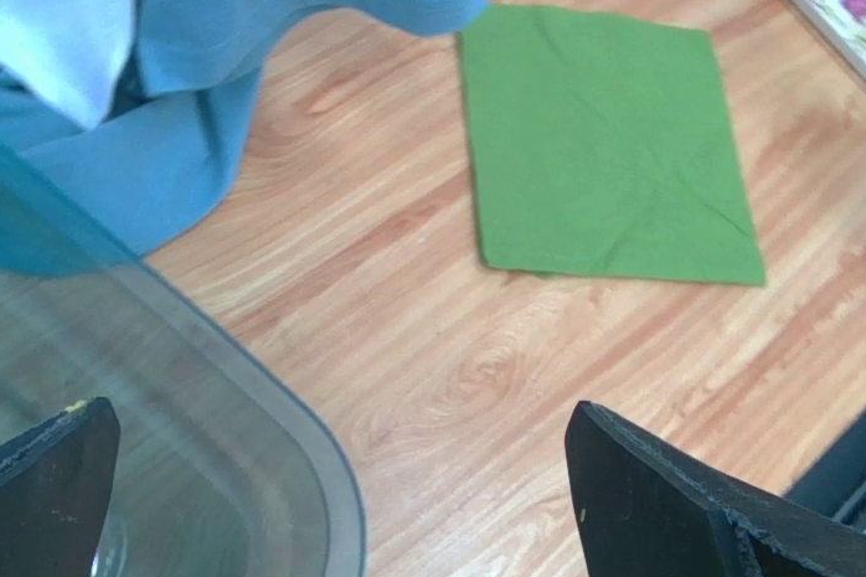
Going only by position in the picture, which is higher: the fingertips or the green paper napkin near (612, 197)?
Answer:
The green paper napkin near (612, 197).
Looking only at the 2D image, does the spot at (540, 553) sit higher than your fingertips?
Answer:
No.
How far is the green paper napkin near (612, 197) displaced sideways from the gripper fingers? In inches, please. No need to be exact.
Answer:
Right by 7 inches.
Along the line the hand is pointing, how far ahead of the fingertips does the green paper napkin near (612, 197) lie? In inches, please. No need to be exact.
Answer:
Approx. 12 inches.
